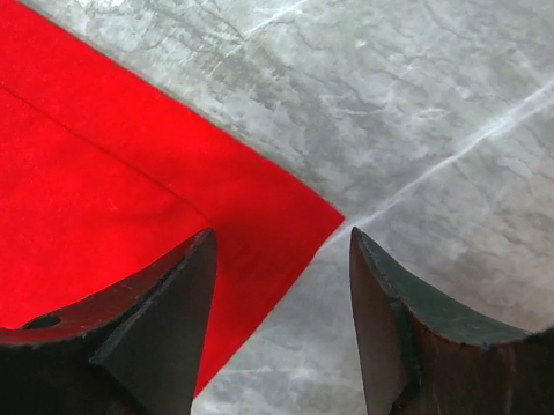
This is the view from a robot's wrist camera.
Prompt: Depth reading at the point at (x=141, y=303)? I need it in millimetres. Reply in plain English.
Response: Around 89mm.

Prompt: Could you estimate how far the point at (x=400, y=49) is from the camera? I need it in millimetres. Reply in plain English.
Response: It's 147mm away.

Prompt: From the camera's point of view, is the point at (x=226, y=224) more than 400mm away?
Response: nope

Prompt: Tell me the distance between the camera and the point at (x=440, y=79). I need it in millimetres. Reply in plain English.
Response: I'd say 153mm.

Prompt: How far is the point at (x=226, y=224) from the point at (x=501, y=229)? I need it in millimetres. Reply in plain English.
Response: roughly 109mm

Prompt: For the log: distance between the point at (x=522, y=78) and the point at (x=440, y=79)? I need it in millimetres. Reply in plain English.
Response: Just about 33mm.

